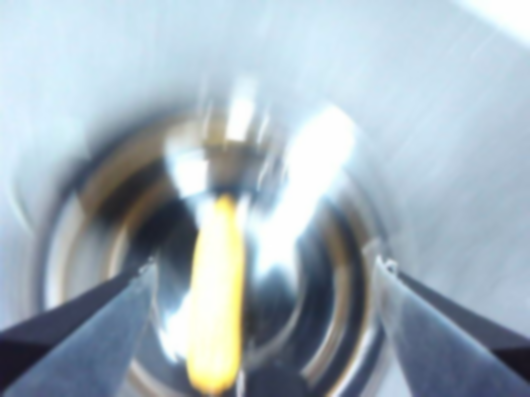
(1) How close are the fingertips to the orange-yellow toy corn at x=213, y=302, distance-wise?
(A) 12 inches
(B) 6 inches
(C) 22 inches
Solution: B
